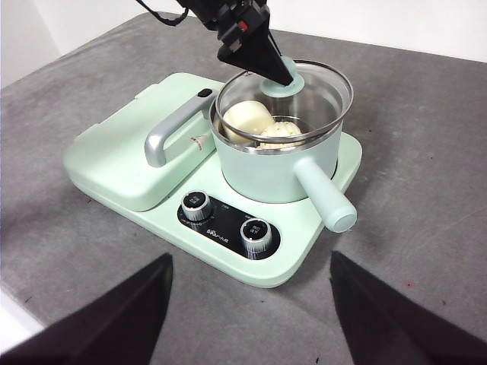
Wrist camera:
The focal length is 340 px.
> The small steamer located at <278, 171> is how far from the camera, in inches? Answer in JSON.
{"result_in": 14.5}
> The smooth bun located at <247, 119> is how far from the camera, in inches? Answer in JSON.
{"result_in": 16.3}
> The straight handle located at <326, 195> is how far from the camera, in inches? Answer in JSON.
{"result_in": 12.8}
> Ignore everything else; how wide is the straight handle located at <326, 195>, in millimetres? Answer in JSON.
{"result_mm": 28}
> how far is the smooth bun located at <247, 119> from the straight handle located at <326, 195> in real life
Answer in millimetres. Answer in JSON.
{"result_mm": 147}
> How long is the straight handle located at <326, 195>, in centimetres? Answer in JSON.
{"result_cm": 8.8}
